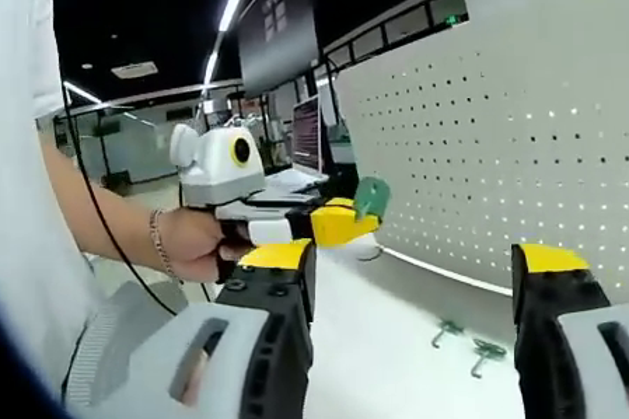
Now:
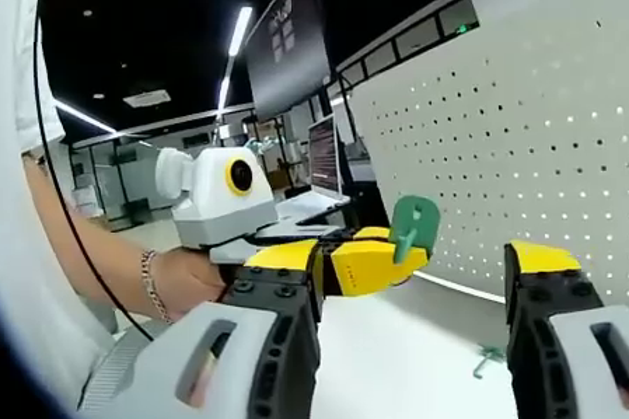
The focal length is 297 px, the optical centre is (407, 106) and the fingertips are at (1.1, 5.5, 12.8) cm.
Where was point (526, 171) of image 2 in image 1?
[503, 159]
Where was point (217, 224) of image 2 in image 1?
[222, 189]
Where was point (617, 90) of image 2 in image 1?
[596, 90]
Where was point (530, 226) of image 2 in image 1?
[505, 211]
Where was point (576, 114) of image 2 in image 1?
[556, 109]
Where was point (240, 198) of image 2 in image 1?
[240, 169]
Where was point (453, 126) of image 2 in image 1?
[438, 112]
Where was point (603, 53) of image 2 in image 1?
[586, 55]
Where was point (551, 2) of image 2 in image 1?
[541, 2]
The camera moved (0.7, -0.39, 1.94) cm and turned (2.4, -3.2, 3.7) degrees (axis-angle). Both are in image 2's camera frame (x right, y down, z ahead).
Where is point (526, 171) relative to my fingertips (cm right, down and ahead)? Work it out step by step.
Same point in image 1: (503, 159)
Lens distortion: small
Corrected for the turn = (503, 159) rotated by (-2.4, 3.2, -3.7) degrees = (526, 166)
Disparity in y = 166 - 171 = -5 px, too small to triangulate
Estimated depth ~ 29.9 cm
Right of the camera ~ 12.9 cm
Down from the camera ~ 7.1 cm
Offset = (right, down, depth) - fingertips = (12.9, 7.1, 29.9) - (1.1, 5.5, 12.8) = (11.8, 1.6, 17.1) cm
Between the fingers? no
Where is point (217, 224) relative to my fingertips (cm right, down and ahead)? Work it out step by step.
Same point in image 1: (222, 189)
Lens distortion: too large to triangulate
Estimated depth ~ 14.8 cm
Right of the camera ~ -11.9 cm
Down from the camera ~ 7.5 cm
Offset = (right, down, depth) - fingertips = (-11.9, 7.5, 14.8) - (1.1, 5.5, 12.8) = (-13.0, 2.0, 2.0) cm
Between the fingers? no
